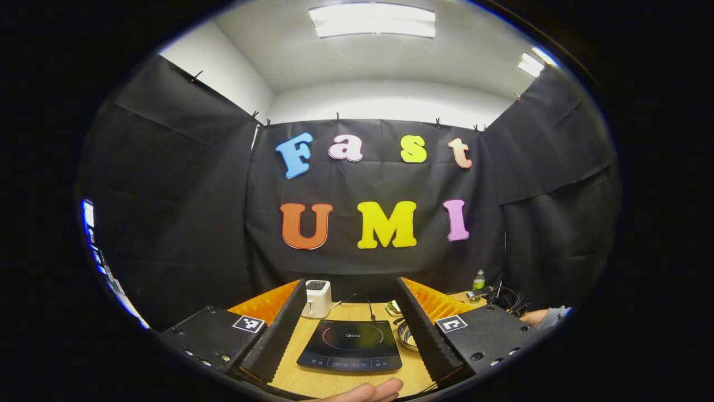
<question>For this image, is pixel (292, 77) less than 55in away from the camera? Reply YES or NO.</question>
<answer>NO</answer>
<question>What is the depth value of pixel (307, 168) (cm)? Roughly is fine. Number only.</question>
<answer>105</answer>
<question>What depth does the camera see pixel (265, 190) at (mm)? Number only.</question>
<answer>1016</answer>
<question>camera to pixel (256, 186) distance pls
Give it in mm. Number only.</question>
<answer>1020</answer>
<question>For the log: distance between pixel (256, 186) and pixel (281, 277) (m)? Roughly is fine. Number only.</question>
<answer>0.66</answer>
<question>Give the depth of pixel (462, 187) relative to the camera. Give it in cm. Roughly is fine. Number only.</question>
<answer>98</answer>
